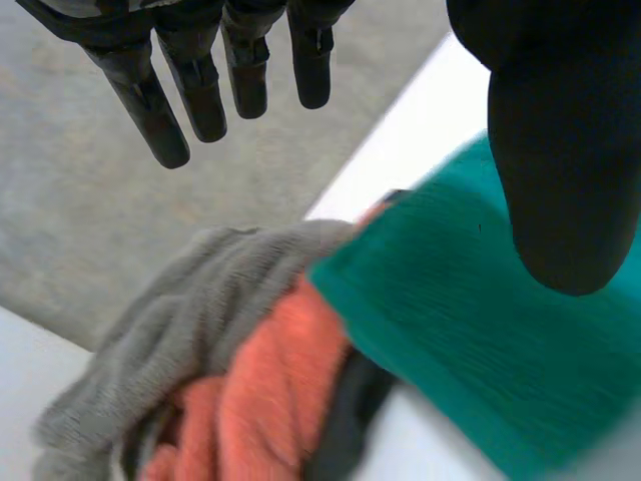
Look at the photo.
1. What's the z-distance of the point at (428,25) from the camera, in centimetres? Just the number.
62.3
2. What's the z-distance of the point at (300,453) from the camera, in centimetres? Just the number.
22.3
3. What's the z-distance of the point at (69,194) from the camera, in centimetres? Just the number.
54.5
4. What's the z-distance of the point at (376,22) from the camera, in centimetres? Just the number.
60.1
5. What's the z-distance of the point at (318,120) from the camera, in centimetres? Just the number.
61.3
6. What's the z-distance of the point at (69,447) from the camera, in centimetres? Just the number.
24.2
